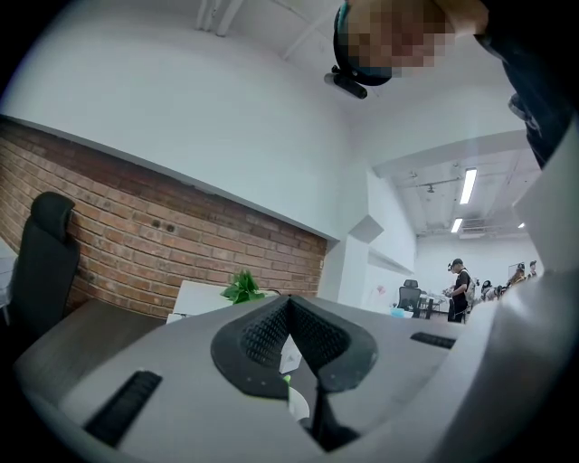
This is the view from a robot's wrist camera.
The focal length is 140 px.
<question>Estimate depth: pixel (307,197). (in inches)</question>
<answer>33.8</answer>
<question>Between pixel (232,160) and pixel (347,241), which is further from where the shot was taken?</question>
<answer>pixel (347,241)</answer>
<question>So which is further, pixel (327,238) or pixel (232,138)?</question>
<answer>pixel (327,238)</answer>
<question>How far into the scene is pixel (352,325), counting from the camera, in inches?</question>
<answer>2.5</answer>
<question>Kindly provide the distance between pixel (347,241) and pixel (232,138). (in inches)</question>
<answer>39.8</answer>
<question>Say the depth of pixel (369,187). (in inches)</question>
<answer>38.9</answer>
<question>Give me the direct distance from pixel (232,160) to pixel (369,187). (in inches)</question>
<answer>39.4</answer>
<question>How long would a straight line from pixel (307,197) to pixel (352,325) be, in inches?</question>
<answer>33.1</answer>
